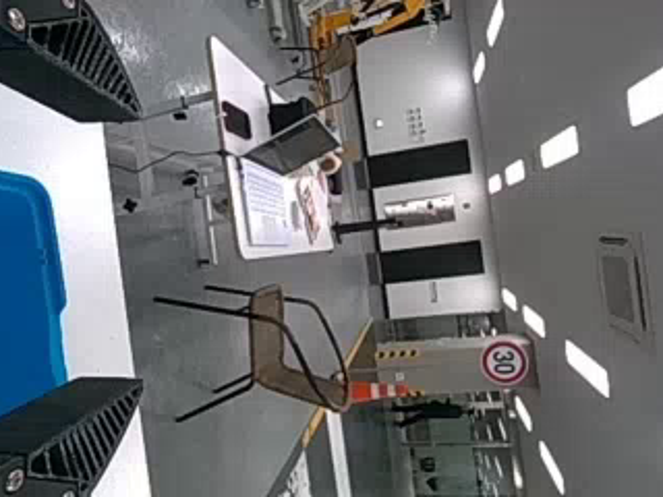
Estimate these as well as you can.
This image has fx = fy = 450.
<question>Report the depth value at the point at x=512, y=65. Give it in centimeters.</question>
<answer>Its depth is about 646.8 cm.</answer>
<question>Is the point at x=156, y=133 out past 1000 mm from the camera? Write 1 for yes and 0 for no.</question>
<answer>1</answer>
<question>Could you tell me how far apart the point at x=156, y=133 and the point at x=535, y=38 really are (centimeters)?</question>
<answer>Just about 499.3 cm.</answer>
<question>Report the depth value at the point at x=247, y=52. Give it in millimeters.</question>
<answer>3508 mm.</answer>
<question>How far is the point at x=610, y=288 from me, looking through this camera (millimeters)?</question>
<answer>I'd estimate 4006 mm.</answer>
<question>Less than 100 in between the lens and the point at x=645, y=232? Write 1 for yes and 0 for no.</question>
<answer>0</answer>
